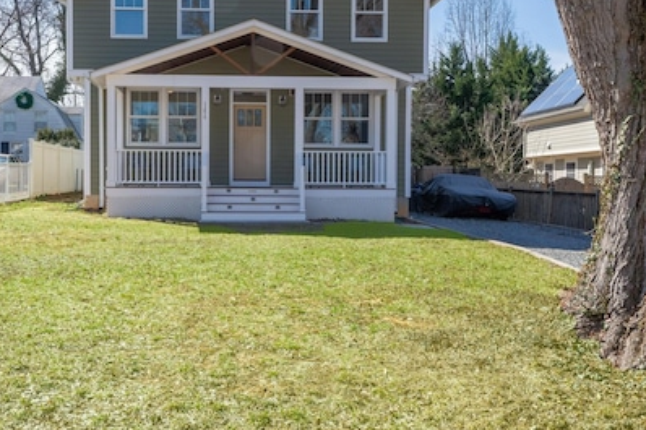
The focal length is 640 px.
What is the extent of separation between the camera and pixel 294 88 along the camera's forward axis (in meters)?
13.9

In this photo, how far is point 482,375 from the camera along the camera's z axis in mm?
4238

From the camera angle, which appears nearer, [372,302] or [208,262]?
[372,302]

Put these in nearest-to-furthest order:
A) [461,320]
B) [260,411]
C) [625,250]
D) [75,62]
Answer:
[260,411]
[625,250]
[461,320]
[75,62]

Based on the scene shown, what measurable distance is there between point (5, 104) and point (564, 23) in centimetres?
3668

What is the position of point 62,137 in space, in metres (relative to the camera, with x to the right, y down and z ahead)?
(-13.39, -3.99, 31.53)

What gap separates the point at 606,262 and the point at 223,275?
13.0 ft

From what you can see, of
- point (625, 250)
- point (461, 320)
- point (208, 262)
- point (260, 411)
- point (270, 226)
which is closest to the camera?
point (260, 411)

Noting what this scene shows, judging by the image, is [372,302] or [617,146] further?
[372,302]

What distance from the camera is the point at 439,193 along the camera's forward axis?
57.7 feet

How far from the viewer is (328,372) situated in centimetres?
418

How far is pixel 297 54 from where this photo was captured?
14786 millimetres

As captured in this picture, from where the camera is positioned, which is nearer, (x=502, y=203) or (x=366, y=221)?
(x=366, y=221)

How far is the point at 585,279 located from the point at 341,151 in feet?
32.7

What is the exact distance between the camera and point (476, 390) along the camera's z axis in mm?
3980

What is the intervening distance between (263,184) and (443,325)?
1094 centimetres

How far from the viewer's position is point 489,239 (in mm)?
11798

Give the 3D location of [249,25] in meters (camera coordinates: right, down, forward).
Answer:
(-1.56, -4.00, 13.21)

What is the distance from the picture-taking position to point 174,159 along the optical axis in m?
14.6

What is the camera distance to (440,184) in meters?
17.7

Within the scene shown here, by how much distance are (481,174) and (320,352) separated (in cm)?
1998

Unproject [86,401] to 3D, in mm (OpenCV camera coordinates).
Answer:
(-1326, 1047, 3517)

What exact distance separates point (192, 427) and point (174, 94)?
43.1 ft
